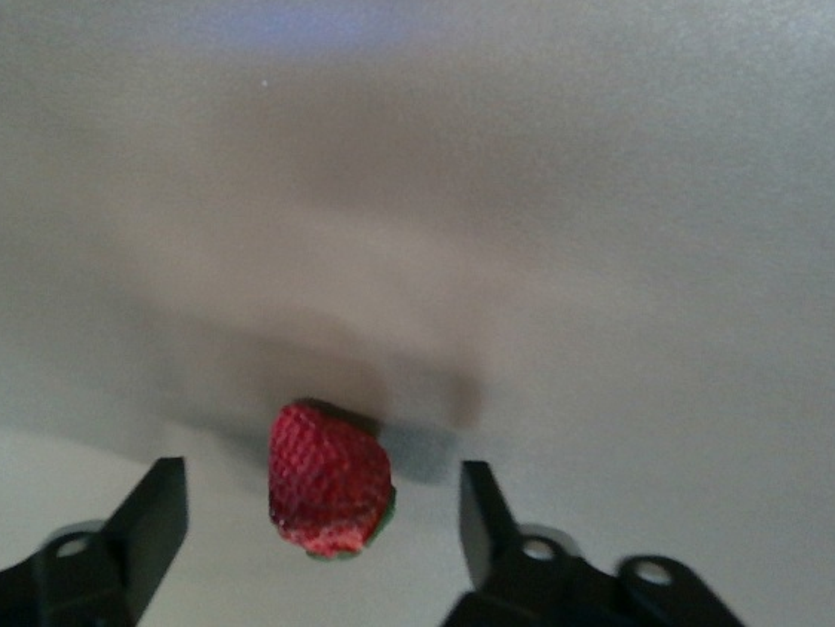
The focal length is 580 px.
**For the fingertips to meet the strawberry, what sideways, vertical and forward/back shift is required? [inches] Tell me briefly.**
Roughly 0.1 inches right, 0.5 inches up and 0.9 inches back.

